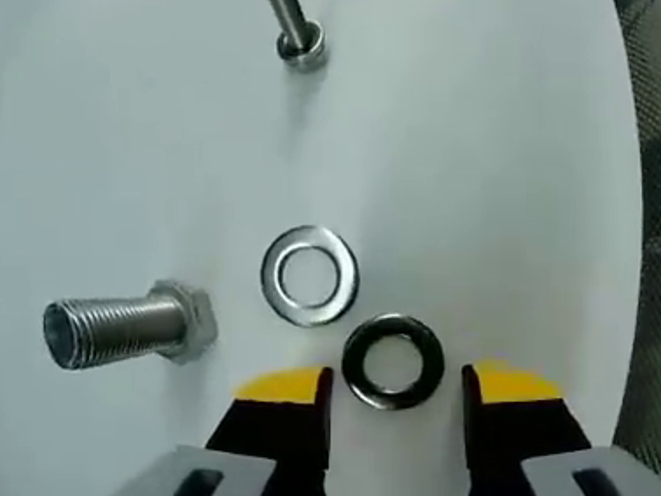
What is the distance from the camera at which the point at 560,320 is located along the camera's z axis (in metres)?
0.12

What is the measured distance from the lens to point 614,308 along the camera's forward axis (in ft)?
0.38

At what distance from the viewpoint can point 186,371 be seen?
5.76 inches

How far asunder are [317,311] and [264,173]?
0.06m

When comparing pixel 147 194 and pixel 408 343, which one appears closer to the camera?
pixel 408 343

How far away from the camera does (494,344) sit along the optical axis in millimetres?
124

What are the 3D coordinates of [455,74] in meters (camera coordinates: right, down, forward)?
(0.050, -0.071, 0.134)

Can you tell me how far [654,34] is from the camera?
11.1 cm

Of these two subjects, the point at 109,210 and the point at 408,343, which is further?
the point at 109,210

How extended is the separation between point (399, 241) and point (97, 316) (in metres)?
0.10

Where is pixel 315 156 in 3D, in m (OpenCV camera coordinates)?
(-0.006, -0.036, 0.142)

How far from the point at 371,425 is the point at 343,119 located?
12.0 cm

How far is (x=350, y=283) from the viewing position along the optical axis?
13.4cm

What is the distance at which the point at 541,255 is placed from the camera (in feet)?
0.40

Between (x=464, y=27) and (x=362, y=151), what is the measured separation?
0.07 metres

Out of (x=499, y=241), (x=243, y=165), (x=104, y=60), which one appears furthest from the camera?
(x=104, y=60)

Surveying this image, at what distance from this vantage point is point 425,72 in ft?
0.45

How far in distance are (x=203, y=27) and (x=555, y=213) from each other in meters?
0.19

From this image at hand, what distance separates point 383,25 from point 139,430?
0.22 m

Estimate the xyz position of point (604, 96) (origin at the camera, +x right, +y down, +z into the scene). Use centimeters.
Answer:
(12.0, -6.5, 12.0)

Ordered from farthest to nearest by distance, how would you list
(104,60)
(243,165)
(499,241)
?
(104,60), (243,165), (499,241)

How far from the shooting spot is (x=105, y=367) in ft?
0.51

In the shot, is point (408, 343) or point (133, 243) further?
point (133, 243)
